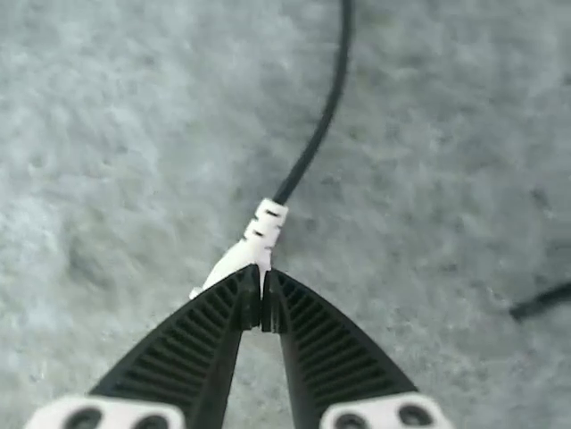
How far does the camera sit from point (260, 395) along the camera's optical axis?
15.3 cm

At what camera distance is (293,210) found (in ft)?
0.44

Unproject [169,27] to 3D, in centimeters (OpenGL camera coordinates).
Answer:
(-3.4, 5.6, -12.6)

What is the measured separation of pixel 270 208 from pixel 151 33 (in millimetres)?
66

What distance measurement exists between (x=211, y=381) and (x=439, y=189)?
3.41 inches

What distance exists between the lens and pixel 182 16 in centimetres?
12.5

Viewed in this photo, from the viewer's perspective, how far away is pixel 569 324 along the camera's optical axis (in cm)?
13.1

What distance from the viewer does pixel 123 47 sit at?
129mm

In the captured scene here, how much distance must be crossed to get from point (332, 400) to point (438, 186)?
0.07 m

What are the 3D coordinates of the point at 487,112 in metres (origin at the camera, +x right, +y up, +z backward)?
(0.061, 0.029, -0.120)

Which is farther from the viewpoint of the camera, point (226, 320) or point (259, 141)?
point (259, 141)

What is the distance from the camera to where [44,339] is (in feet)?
0.53

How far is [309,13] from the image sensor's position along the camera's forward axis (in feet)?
0.39

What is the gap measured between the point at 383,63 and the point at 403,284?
0.07 meters

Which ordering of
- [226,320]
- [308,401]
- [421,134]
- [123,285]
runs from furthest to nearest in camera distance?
[123,285] > [421,134] > [226,320] > [308,401]

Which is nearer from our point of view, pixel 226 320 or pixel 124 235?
pixel 226 320

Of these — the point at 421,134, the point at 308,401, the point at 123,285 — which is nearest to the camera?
the point at 308,401

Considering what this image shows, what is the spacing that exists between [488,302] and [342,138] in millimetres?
72

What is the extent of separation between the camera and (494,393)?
5.53 inches

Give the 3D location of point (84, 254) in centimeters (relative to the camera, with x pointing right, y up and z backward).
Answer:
(-7.2, -1.6, -14.9)

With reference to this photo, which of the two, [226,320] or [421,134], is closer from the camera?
[226,320]

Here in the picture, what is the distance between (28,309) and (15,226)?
0.03m

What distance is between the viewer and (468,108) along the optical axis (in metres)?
0.12
